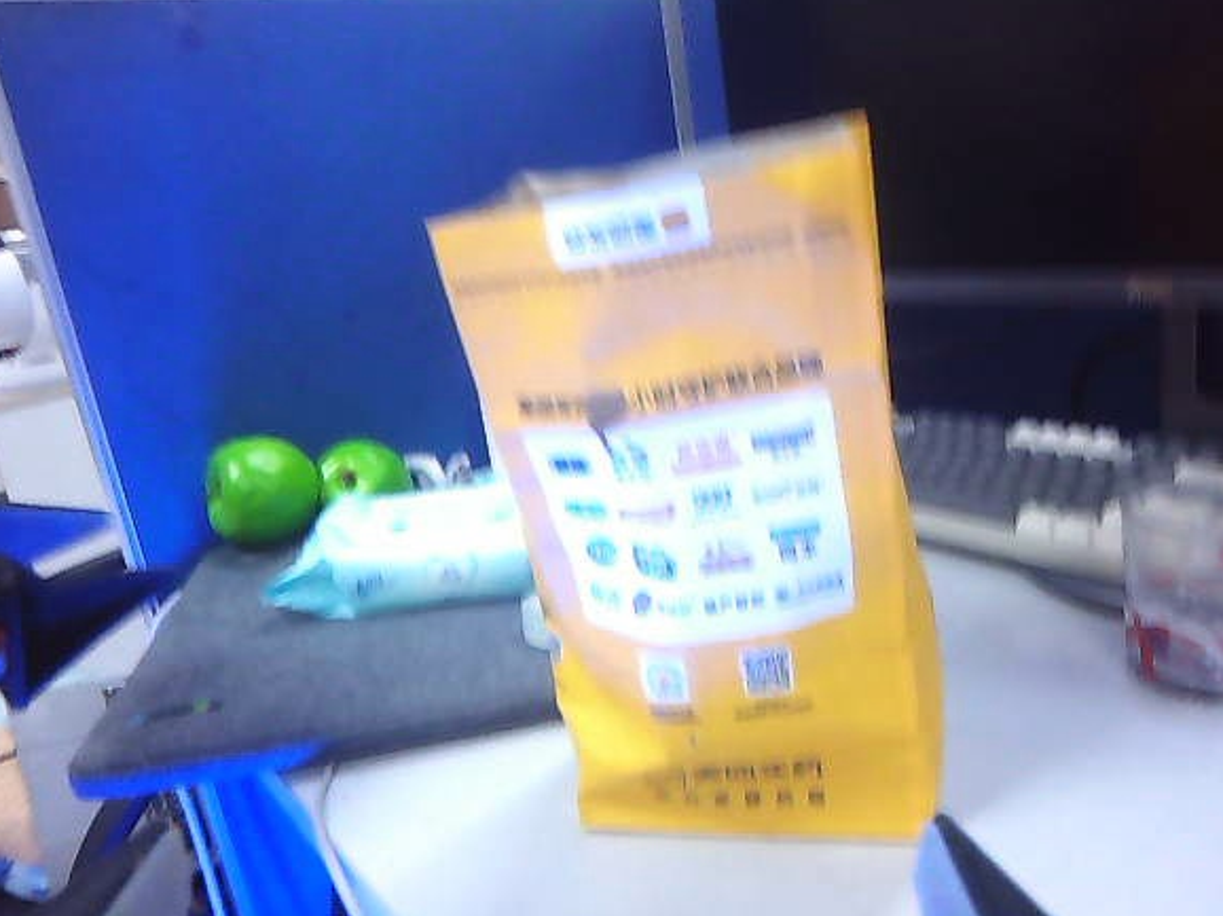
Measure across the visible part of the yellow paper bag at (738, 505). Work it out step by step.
Physical span: about 14.8 cm
Endpoints: (531, 550), (899, 472)
Span in the image = sqrt((899 - 531)^2 + (550 - 472)^2) = 376 px
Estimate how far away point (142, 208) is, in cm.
70.4
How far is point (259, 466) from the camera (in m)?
0.721
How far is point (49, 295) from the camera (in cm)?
67.7
